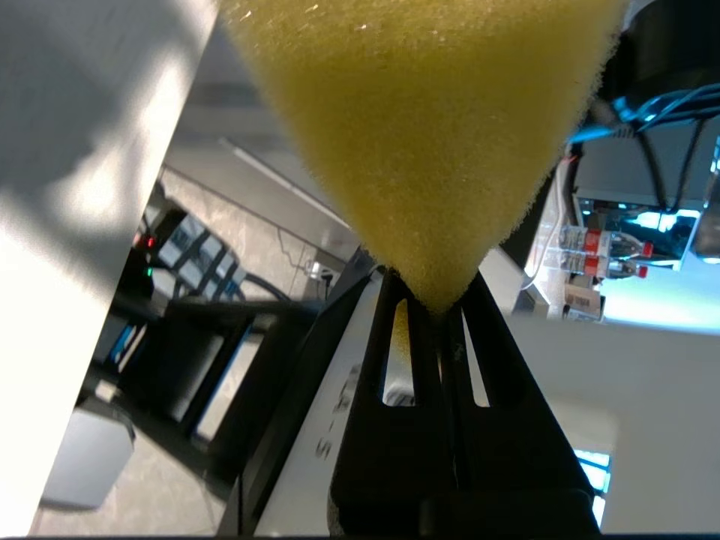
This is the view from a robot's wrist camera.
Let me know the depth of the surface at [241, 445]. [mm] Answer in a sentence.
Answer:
The surface at [241, 445] appears at a camera distance of 376 millimeters.
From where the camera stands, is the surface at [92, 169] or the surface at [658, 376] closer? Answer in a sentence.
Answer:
Measured from the camera, the closer of the surface at [92, 169] and the surface at [658, 376] is the surface at [658, 376].
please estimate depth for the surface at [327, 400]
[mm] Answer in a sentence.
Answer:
The surface at [327, 400] has a depth from the camera of 314 millimeters.
